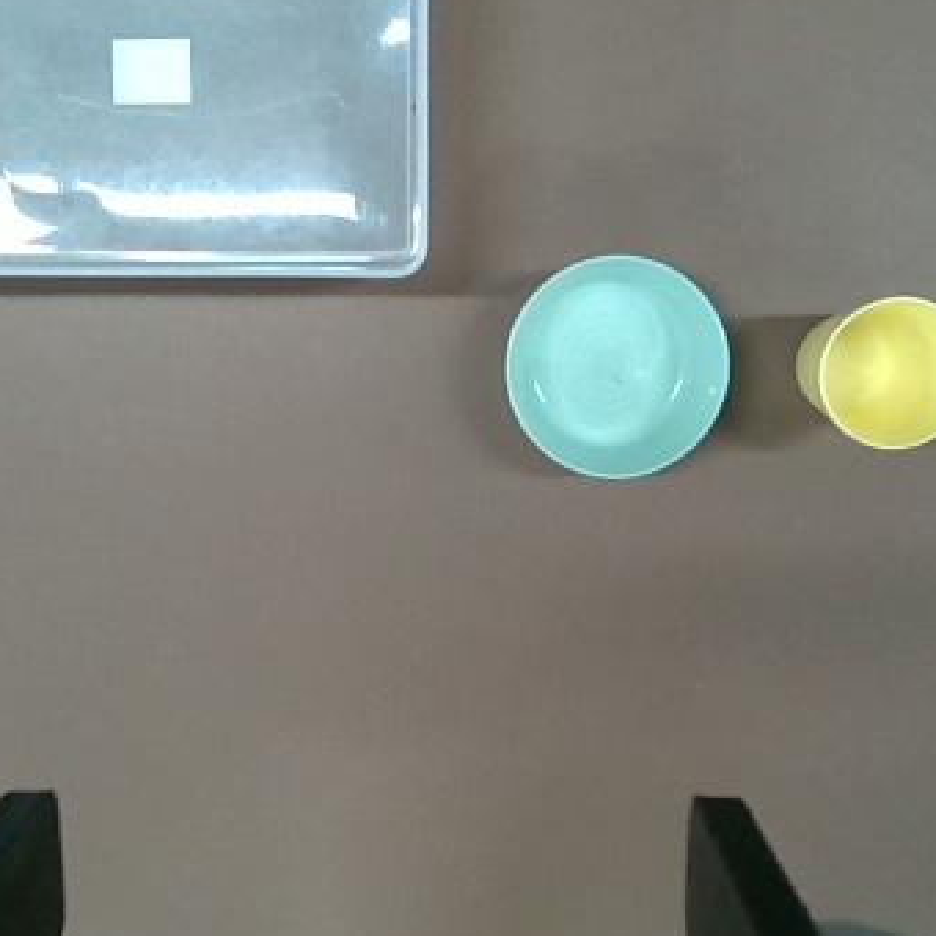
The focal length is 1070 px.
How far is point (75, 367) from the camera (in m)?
0.632
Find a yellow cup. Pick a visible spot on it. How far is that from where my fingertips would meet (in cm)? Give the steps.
Where the fingertips would meet: at (373, 861), depth ≈ 16.4 cm
Yellow cup: at (887, 370), depth ≈ 57.8 cm
Forward = object depth - fingertip depth = 57.8 - 16.4 = 41.4 cm
Right of the fingertips ≈ 25.3 cm
Down from the fingertips ≈ -11.0 cm
Straight-line distance = √(forward² + right² + down²) = √(41.4² + 25.3² + (-11.0)²) = 49.7 cm
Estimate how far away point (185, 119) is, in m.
0.608
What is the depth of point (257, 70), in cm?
60.2
